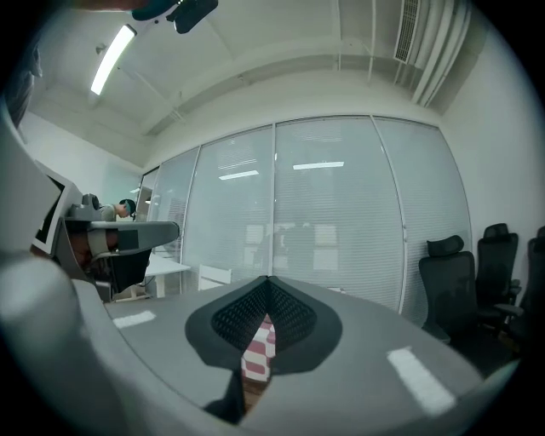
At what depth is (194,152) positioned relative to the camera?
155.7cm

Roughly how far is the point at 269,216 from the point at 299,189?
335 millimetres

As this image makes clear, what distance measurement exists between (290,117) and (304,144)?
1.418ft

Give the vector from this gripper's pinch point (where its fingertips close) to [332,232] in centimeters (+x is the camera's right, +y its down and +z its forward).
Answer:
(45.9, 7.3, 79.4)

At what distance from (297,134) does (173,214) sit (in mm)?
1760

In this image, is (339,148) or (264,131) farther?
(264,131)

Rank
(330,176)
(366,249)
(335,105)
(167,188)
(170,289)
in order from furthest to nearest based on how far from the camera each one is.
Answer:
(167,188)
(170,289)
(335,105)
(330,176)
(366,249)

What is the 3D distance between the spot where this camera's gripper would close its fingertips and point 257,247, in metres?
0.97

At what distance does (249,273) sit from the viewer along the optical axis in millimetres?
1026

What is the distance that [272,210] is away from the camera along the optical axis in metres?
1.06

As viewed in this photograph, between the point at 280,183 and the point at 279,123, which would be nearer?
the point at 280,183

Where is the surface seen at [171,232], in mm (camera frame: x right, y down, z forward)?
(-130, 23, 143)

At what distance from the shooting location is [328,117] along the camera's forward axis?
1.08 metres

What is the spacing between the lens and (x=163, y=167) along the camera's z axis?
1.79 m

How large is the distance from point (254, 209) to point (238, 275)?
1.952 ft

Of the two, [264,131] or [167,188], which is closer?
[264,131]

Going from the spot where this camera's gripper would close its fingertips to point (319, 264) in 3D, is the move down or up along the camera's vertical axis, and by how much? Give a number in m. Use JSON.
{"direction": "down", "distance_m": 0.311}

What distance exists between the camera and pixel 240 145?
132.1 cm

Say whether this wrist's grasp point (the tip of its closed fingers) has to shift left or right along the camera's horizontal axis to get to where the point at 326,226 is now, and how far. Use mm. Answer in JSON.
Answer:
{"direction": "right", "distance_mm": 419}

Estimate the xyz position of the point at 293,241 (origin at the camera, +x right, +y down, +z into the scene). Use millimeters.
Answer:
(168, 203, 976)

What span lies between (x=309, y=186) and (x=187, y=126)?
242.5 cm

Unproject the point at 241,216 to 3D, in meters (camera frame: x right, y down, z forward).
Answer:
(-0.273, 0.014, 1.145)

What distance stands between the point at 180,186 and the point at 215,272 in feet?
4.09

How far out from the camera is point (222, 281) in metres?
0.94

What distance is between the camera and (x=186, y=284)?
3.935 feet

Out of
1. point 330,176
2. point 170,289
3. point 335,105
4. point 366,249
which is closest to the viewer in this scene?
point 366,249

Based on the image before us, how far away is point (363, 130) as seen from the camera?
0.95 meters
